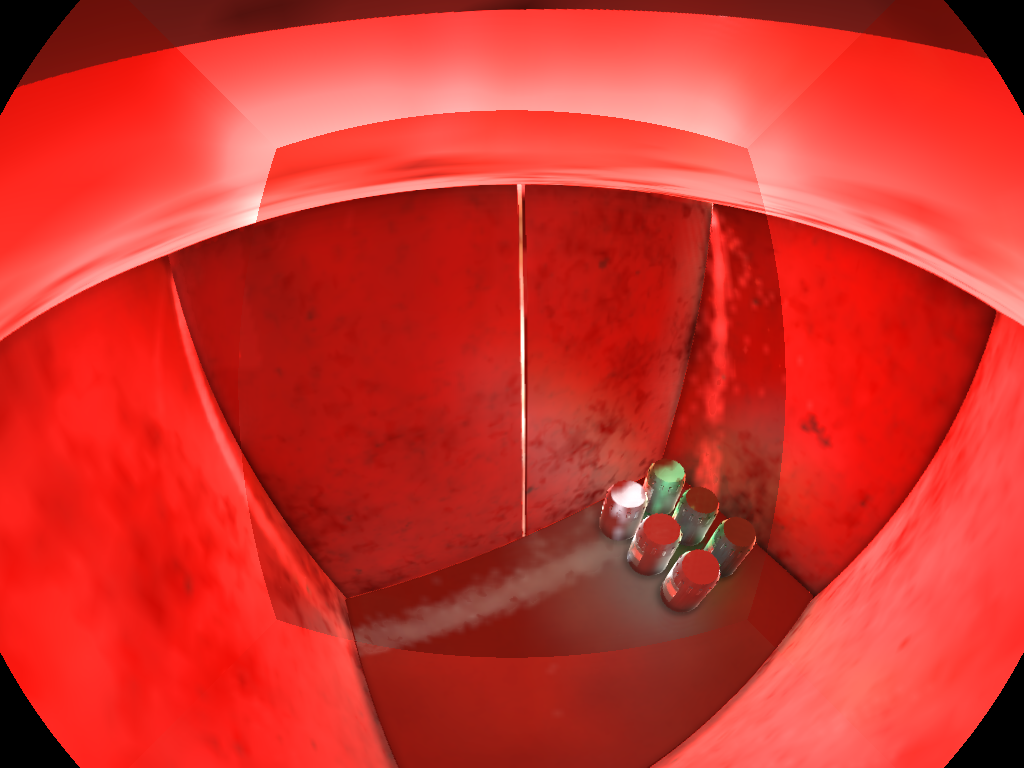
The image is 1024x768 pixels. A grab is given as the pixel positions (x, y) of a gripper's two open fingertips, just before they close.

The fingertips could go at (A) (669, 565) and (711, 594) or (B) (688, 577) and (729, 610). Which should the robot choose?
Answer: A

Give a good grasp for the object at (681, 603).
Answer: [[670, 562], [713, 593]]

